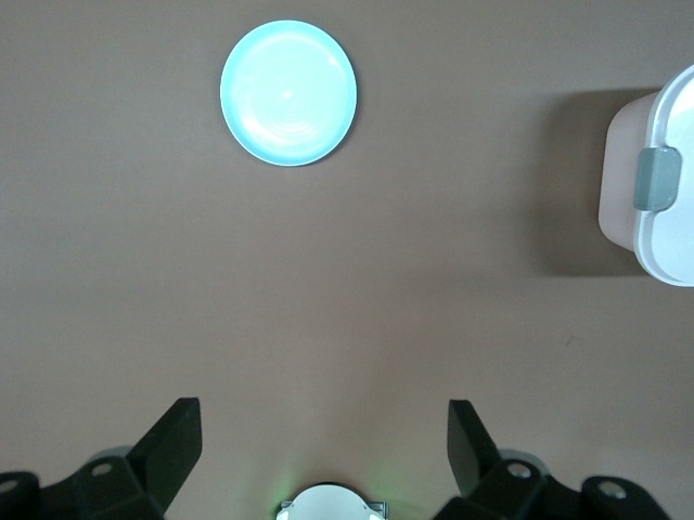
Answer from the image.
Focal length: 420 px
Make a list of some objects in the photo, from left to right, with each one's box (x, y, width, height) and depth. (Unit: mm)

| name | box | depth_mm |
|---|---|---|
| light blue plate | [220, 21, 137, 145] | 573 |
| white plastic food container | [599, 66, 95, 221] | 441 |

